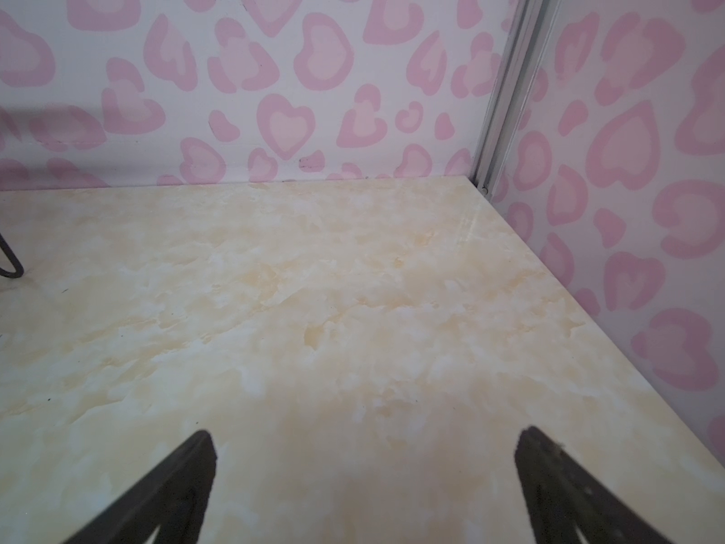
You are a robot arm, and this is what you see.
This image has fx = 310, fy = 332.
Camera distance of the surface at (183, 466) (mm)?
80
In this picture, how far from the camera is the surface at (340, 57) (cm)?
36.6
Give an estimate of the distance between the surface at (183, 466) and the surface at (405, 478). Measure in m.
0.129
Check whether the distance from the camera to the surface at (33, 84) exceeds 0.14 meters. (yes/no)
yes
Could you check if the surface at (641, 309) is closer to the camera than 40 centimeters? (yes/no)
yes
